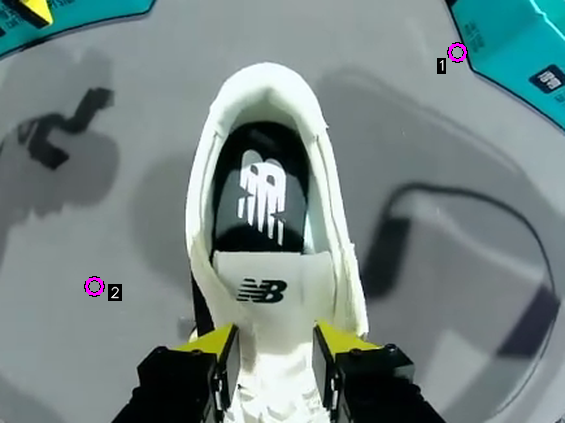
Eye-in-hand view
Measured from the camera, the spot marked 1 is 26.0 cm away.
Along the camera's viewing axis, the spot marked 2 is 19.6 cm out.
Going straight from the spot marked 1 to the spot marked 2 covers 48.3 cm.
